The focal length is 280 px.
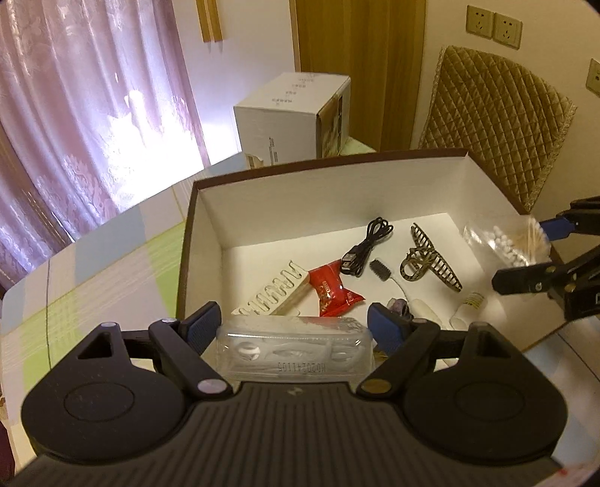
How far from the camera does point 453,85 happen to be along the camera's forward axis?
617mm

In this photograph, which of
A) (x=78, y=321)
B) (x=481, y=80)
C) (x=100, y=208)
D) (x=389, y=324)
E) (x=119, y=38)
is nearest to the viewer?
(x=389, y=324)

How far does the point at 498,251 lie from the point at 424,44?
85.1 cm

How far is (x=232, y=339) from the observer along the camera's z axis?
0.13m

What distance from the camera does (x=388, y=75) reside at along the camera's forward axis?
65.8 cm

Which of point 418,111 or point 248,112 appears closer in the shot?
point 248,112

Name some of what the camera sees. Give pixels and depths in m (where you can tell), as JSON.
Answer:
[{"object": "clear plastic earphone case", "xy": [296, 350]}, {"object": "white carton", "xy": [293, 120], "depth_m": 0.353}, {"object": "striped tablecloth", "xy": [105, 269], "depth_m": 0.356}, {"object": "red packet", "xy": [332, 294], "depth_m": 0.285}, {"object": "black USB cable", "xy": [369, 245]}, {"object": "small toothbrush", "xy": [390, 279], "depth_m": 0.320}]

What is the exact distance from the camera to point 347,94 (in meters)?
0.44

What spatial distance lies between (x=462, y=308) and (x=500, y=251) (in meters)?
0.13

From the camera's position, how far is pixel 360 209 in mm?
352

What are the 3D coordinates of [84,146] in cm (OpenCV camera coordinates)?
(-93.5, -40.9, 92.6)

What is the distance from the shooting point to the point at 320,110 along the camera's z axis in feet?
1.12

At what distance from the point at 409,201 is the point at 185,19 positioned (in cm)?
102.3

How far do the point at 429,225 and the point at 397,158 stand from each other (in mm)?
125

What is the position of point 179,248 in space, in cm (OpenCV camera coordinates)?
(-16.5, 1.3, 37.7)

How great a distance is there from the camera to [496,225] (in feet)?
0.55

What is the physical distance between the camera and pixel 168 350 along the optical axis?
0.241ft

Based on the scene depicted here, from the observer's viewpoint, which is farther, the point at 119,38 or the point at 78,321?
the point at 119,38
